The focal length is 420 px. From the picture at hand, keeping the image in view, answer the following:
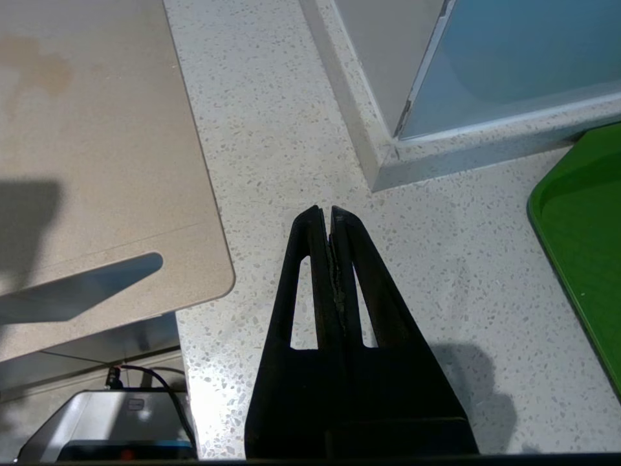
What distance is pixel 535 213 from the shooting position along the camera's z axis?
1.074ft

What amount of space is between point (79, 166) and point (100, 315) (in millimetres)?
133

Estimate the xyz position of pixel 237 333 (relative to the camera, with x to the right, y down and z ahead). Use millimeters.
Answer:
(-54, 74, 300)

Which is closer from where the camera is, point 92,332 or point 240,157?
point 92,332

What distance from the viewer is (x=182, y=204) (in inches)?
13.12

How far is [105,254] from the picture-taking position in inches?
12.45

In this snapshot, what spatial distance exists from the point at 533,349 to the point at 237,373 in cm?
21.1

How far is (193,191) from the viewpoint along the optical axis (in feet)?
1.107

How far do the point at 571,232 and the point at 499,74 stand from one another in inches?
5.70

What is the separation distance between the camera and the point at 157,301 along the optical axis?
0.998ft

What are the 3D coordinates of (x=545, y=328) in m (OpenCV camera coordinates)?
(0.170, 0.069, 0.307)

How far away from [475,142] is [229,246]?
0.203 metres

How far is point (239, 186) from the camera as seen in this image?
342 mm

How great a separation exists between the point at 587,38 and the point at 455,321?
7.85 inches

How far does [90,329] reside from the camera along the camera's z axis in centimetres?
29.4

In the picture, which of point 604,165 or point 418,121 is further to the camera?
point 604,165

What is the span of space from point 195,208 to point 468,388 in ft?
0.797

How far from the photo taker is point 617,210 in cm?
34.0

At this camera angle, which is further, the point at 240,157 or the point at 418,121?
the point at 240,157

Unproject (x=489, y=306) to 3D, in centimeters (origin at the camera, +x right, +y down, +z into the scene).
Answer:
(13.1, 5.4, 31.2)

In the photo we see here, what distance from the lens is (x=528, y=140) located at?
1.084 ft
